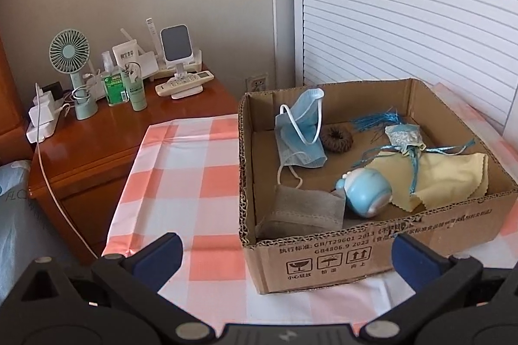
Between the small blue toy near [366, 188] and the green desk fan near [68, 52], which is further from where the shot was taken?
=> the green desk fan
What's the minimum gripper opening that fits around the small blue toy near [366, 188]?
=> 42 mm
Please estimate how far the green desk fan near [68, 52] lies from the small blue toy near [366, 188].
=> 672 mm
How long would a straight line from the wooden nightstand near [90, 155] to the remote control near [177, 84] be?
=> 246 mm
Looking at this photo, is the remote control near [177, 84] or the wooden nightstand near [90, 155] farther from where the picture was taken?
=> the remote control
